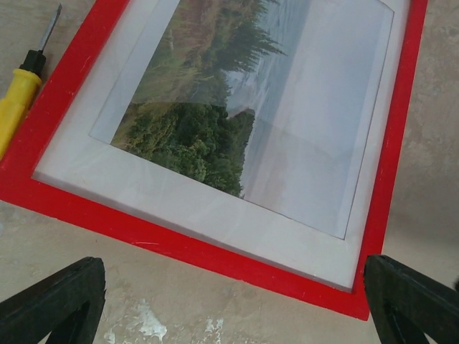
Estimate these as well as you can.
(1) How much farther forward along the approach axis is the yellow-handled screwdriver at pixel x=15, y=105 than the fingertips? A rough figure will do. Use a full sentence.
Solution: Counting only the direction the gripper points, the yellow-handled screwdriver at pixel x=15, y=105 is ahead of the jaw tips by 0.13 m.
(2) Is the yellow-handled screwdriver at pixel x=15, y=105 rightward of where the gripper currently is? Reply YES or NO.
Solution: NO
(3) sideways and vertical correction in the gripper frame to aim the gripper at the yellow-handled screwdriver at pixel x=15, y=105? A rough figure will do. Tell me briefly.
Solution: It's 0.16 m left and 0.03 m up.
